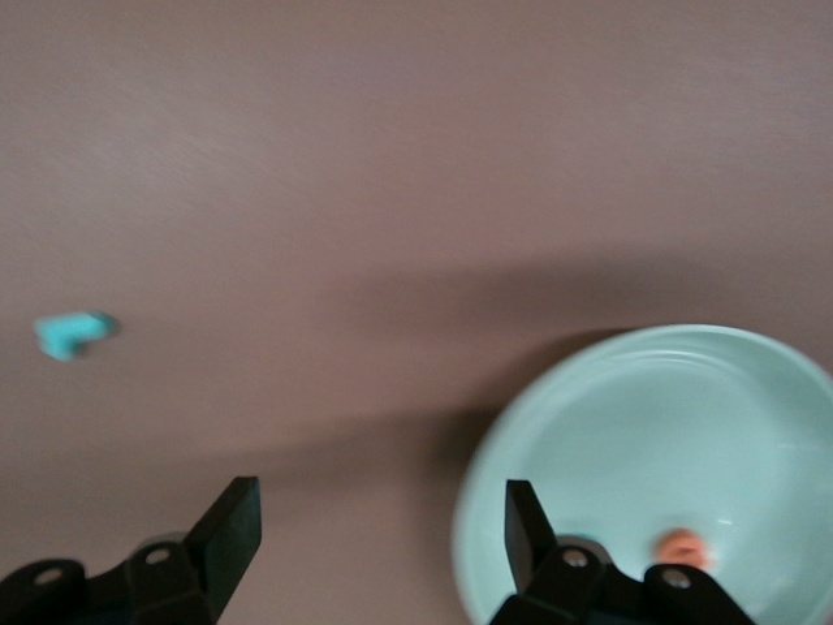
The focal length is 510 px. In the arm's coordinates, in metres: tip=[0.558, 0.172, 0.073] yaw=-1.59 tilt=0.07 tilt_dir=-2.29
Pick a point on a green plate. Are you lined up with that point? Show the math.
Green plate: at (651, 431)
Spot straight below the gripper: (387, 413)
Gap right in the image ≈ 0.128 m
Gap up in the image ≈ -0.012 m
Image right, in the arm's axes = (cos(yaw), sin(yaw)) = (cos(-1.59), sin(-1.59)) = (-0.019, -1.000)
Image up, in the arm's axes = (-sin(yaw), cos(yaw)) = (1.000, -0.019)
Move = gap right × image right + gap up × image up = 0.128 × (-0.019, -1.000) + (-0.012) × (1.000, -0.019) = (-0.014, -0.128) m
Goal = tip + move = (0.558, 0.172) + (-0.014, -0.128) = (0.544, 0.044) m
Length of the move = √((-0.014)² + (-0.128)²) = 0.129 m
Lined up (within 0.02 m)? 0.129 ≥ 0.02, so no
